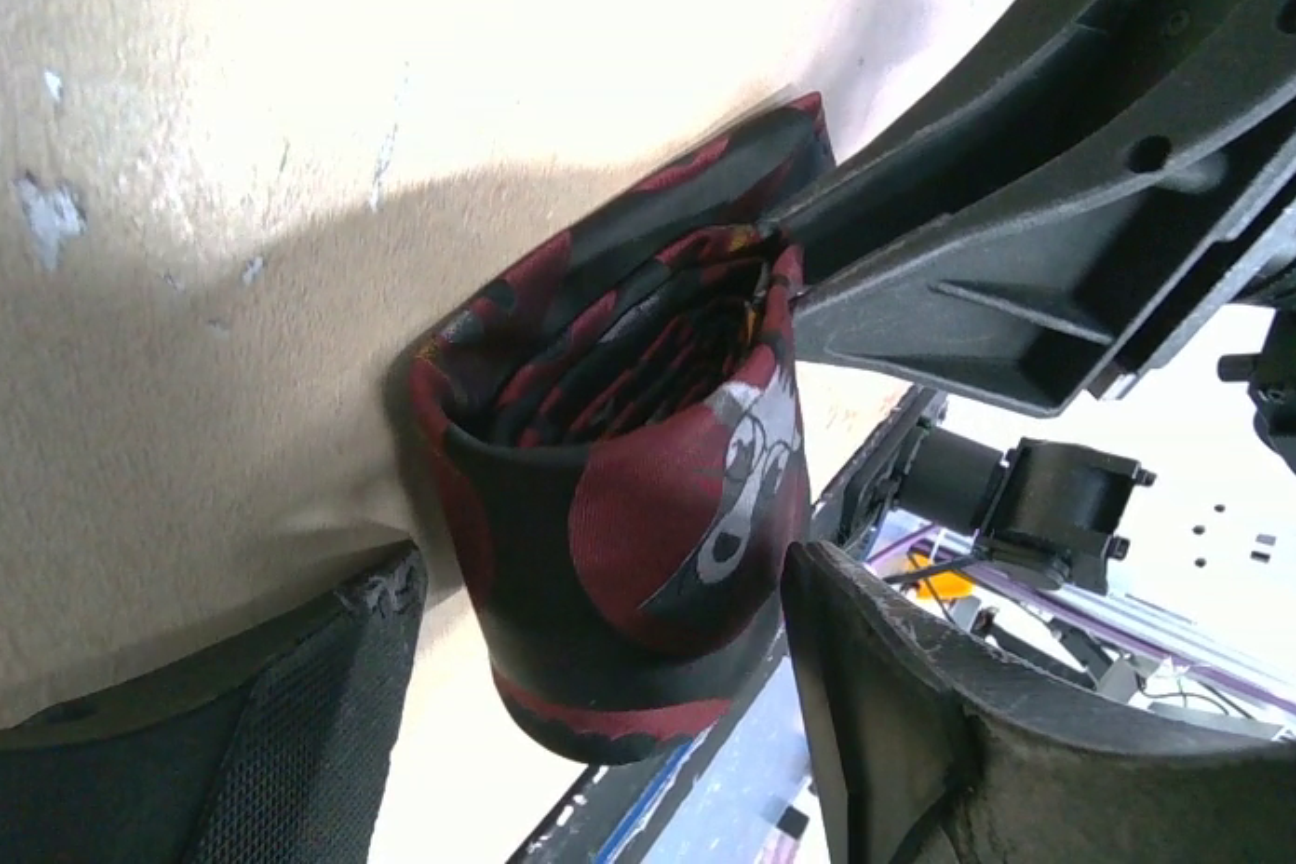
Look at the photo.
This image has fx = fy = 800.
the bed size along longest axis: not in the image
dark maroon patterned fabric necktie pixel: (641,513)
